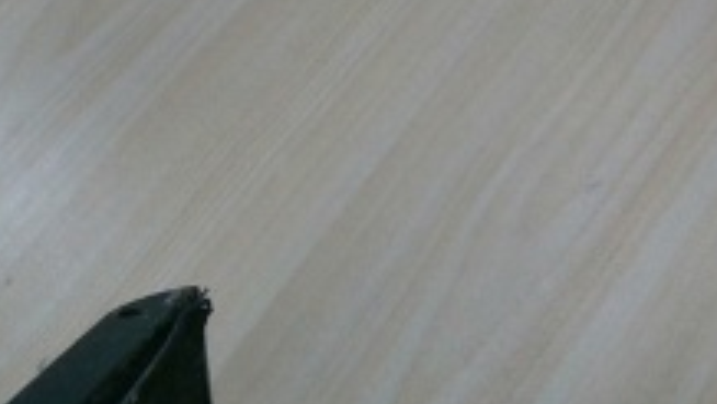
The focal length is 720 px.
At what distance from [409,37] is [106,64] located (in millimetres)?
102

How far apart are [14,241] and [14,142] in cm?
4.0

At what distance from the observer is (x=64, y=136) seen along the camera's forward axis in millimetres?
230

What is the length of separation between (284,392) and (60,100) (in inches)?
5.34

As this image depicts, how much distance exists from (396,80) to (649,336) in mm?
98

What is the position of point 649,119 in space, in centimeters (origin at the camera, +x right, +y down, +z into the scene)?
(6.9, -1.9, 16.5)

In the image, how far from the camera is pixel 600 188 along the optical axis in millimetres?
159

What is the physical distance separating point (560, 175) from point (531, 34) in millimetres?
47

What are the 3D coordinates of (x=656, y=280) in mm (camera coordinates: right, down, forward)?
(62, 16, 143)

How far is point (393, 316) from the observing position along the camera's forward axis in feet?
0.519

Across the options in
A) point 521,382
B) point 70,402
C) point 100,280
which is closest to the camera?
point 70,402

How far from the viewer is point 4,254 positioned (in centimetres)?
20.8

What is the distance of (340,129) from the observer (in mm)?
195

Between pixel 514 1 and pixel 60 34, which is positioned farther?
pixel 60 34

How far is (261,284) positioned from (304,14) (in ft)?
0.303

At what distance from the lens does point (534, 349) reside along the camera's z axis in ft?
0.470

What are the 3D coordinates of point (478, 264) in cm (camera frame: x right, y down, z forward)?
(2.7, 1.4, 15.9)

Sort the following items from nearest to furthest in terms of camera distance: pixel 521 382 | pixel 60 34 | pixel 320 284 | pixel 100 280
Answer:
pixel 521 382
pixel 320 284
pixel 100 280
pixel 60 34

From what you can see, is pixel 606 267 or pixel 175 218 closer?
pixel 606 267

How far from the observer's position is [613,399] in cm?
13.2

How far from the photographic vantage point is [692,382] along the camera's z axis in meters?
0.129

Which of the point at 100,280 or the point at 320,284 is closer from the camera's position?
the point at 320,284

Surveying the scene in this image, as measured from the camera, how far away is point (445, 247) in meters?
0.164
